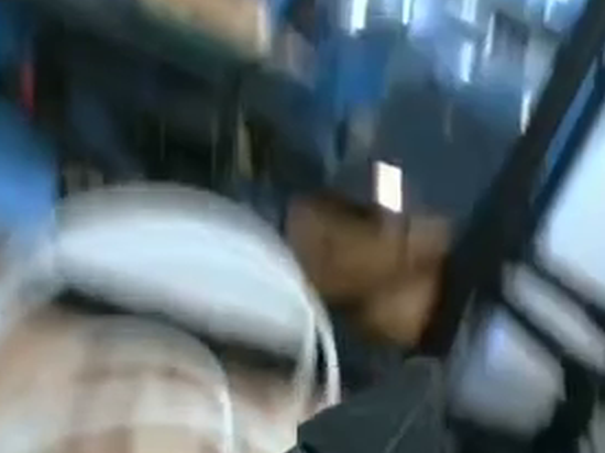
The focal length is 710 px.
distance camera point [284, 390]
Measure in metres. 0.736 m
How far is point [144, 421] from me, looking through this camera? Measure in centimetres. 60.5 cm
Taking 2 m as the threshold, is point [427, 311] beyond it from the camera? No
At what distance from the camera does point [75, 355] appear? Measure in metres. 0.662 m
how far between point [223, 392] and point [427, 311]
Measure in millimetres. 276 mm
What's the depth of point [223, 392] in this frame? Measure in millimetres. 692 mm
